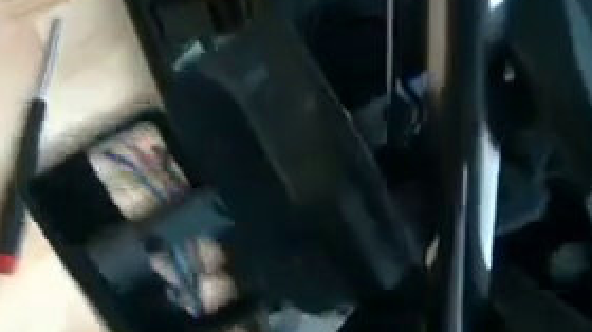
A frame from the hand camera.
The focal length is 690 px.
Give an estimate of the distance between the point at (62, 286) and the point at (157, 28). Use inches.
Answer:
8 inches
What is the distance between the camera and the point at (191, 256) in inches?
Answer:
6 inches
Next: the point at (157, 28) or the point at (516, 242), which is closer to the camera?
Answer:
The point at (516, 242)
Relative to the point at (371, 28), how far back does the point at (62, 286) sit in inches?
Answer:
13 inches
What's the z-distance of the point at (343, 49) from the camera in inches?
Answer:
6 inches
